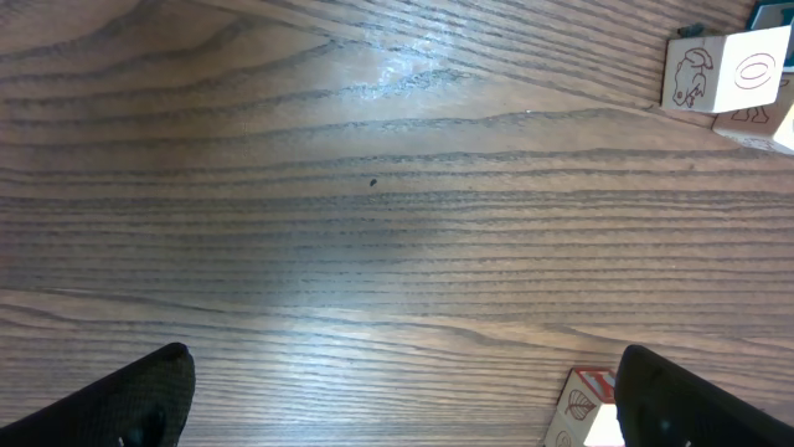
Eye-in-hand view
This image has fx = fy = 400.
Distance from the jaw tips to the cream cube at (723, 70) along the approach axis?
Around 10.1 centimeters to go.
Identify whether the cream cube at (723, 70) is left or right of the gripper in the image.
Hmm, right.
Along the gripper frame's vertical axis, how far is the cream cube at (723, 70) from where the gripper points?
Approximately 5.7 centimeters up.
